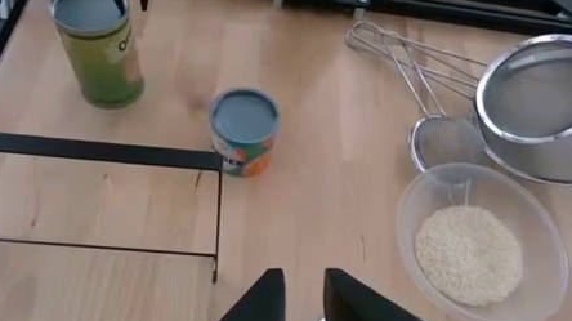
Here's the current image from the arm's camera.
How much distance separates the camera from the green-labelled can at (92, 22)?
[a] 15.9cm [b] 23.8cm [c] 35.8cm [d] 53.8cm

c

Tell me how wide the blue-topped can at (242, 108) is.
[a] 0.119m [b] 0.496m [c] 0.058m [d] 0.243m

c

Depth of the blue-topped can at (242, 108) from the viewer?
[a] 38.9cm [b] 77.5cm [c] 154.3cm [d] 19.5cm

a

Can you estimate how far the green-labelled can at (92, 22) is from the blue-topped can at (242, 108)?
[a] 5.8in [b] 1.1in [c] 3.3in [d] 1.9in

a

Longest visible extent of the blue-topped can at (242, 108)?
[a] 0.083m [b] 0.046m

a

